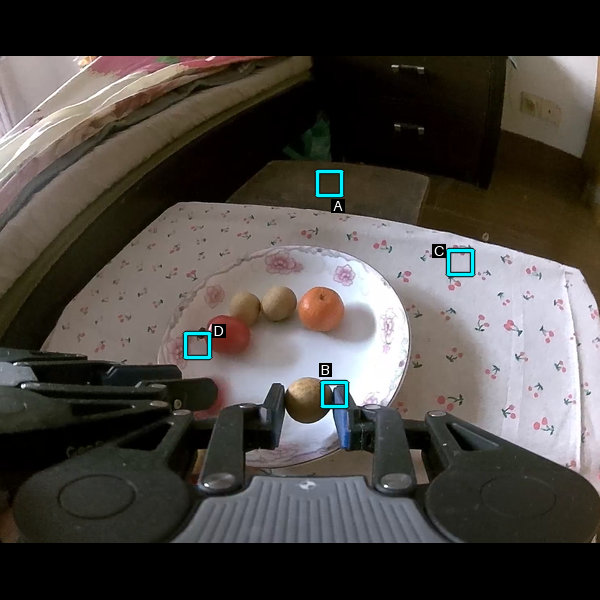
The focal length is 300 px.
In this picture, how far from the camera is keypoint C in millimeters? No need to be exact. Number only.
261
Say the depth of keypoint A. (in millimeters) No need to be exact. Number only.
418
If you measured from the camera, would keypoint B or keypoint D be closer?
keypoint B
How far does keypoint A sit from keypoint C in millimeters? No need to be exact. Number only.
235
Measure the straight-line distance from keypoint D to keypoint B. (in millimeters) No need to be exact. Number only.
147
